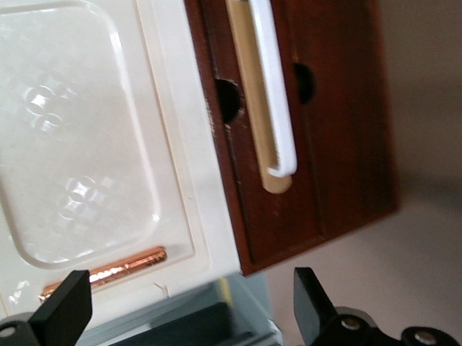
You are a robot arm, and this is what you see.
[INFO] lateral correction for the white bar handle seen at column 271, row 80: right by 5.9 cm
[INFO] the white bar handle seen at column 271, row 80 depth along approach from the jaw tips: 13.8 cm
